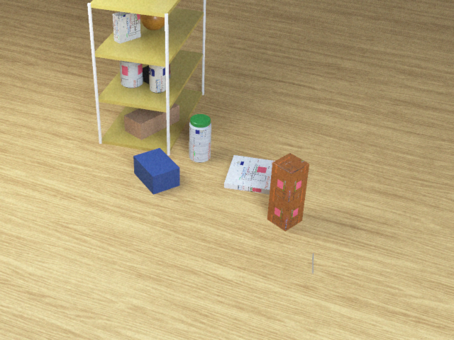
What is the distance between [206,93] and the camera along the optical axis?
256.8 centimetres

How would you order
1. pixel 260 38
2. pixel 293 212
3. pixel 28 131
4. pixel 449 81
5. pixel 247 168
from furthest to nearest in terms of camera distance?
pixel 260 38, pixel 449 81, pixel 28 131, pixel 247 168, pixel 293 212

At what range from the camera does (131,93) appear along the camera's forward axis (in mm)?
2210

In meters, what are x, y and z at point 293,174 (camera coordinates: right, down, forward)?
(0.175, 0.012, 1.828)

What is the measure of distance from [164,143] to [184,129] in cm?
12.6

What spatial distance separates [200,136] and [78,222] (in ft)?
1.51

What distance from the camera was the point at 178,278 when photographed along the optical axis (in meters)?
1.77

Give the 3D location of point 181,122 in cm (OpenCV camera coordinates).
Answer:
(-15.7, -16.2, 237.1)

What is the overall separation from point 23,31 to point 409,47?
1.65 metres

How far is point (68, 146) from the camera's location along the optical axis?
7.364 ft

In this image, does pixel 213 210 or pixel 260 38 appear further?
pixel 260 38

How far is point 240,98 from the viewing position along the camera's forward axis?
2551mm

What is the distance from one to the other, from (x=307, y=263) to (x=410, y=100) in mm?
1022

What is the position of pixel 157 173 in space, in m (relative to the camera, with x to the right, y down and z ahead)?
(-0.202, 0.011, 2.025)

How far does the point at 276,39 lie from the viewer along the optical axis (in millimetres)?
2986

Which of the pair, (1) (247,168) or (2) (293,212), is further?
(1) (247,168)

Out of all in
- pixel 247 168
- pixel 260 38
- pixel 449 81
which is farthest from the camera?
pixel 260 38

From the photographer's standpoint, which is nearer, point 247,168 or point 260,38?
point 247,168

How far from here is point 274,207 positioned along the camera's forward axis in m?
1.93

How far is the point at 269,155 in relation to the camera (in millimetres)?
2247

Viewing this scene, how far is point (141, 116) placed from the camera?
227.8 cm

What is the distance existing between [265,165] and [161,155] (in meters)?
0.33

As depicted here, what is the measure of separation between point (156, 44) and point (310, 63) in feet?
2.83
